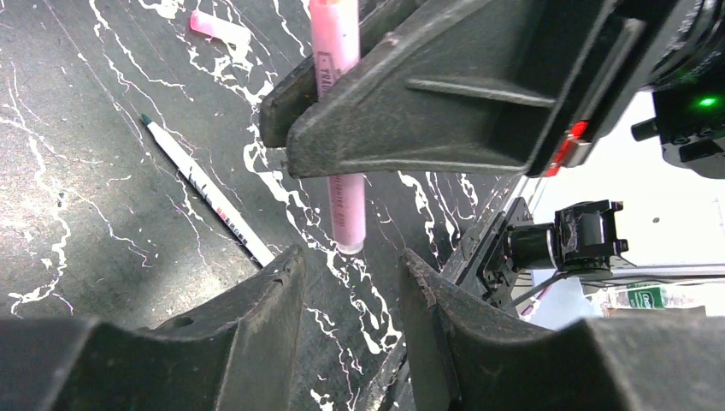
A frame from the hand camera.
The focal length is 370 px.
- If a laser pointer's dot moved from the white pen at [187, 166] to the pink pen at [345, 209] on a screen displaying this picture, would it travel left or right? Return JSON.
- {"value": "right"}
- If the pink pen at [345, 209] were pushed straight away from the white pen at [187, 166], which way would it move from the camera's view, left or right? Return JSON.
- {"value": "right"}
- A robot reported the white pen at [187, 166] as the more distant object compared with the pink pen at [345, 209]. Was that report accurate? Return JSON.
- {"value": "yes"}
- Which fits the blank to make this true, farther from or closer to: 'the white pen at [187, 166] is ___ the camera than the pink pen at [345, 209]'? Return JSON.
- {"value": "farther from"}
